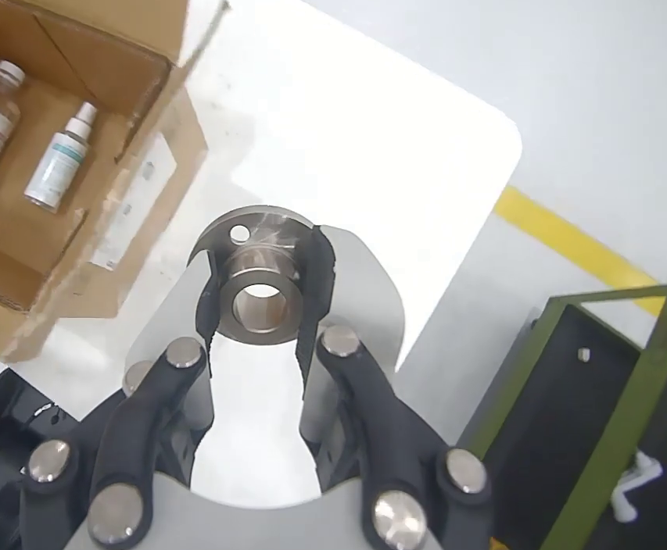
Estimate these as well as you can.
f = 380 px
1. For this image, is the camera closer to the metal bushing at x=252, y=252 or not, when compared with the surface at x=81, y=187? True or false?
True.
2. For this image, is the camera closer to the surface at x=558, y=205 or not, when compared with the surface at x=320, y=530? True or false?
False.
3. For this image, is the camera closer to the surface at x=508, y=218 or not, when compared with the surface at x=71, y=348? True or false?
False.
